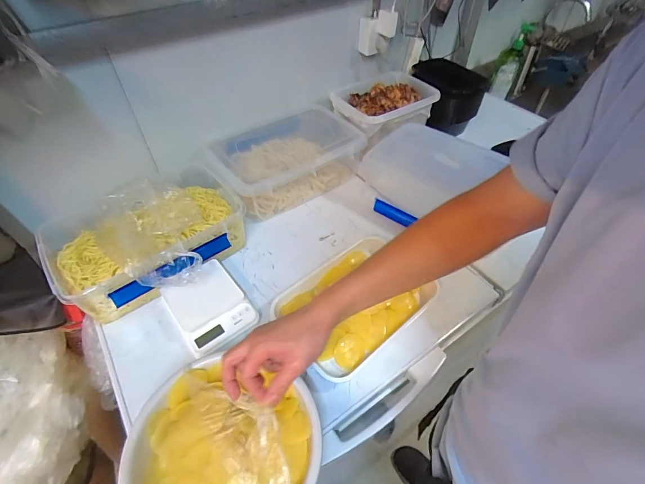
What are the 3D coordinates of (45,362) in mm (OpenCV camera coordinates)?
(-627, 272, 792)

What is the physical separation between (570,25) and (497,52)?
0.800 metres

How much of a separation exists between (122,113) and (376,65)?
2.512 ft

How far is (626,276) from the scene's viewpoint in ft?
0.639

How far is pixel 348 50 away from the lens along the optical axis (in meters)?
1.061

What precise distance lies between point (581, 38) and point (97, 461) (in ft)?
9.490

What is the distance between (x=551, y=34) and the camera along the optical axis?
1627mm

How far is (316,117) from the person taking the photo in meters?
0.965

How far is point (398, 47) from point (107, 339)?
114.0 centimetres

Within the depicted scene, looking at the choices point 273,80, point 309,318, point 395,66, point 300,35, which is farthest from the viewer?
point 395,66

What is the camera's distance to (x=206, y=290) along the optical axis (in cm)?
69.5

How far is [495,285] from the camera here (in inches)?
28.99

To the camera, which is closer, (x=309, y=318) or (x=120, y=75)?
(x=309, y=318)

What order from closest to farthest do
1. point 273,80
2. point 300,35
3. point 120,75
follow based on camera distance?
point 120,75, point 300,35, point 273,80

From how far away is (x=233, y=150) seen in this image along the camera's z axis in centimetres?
91.0

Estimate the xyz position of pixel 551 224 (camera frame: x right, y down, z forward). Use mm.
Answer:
(185, -14, 282)

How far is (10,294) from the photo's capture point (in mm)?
749

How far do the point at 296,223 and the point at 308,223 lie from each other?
0.100 ft

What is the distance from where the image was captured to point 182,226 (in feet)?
2.239

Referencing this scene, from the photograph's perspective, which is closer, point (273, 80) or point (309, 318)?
point (309, 318)

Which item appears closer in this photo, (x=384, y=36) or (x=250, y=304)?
(x=250, y=304)

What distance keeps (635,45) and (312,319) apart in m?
0.359

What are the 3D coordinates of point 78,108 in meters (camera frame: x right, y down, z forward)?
(-0.480, -0.263, 0.688)
